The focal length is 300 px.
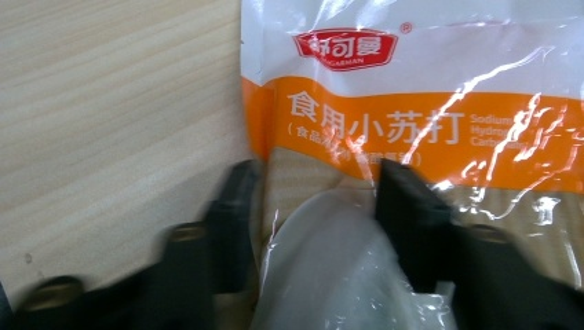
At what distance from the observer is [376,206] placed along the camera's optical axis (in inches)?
3.57

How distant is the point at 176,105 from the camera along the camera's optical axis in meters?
0.127

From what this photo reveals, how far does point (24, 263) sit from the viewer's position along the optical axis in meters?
0.106

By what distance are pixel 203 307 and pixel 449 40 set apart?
11.4cm

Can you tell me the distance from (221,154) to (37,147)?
7.1 centimetres

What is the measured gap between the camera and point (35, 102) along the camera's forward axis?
12.2 cm

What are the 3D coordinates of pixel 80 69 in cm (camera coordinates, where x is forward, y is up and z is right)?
(12.8, 4.1, -9.1)

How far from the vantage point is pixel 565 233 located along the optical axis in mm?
90

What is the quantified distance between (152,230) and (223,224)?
5.9cm

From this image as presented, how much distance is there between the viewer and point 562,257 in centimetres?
8.9

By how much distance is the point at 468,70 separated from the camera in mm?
101

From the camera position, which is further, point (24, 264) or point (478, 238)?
point (24, 264)

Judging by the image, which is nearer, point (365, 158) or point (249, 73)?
point (365, 158)

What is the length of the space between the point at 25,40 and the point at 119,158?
2.74 inches

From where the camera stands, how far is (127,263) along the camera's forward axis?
10.9 centimetres

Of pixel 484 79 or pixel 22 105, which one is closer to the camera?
pixel 484 79

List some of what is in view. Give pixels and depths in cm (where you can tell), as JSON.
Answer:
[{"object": "white bulge", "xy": [331, 261]}, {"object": "orange band", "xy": [413, 138]}, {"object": "logo", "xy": [347, 47], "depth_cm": 10.6}]

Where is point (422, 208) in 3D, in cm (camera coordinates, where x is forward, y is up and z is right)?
(7.1, -1.0, 3.1)
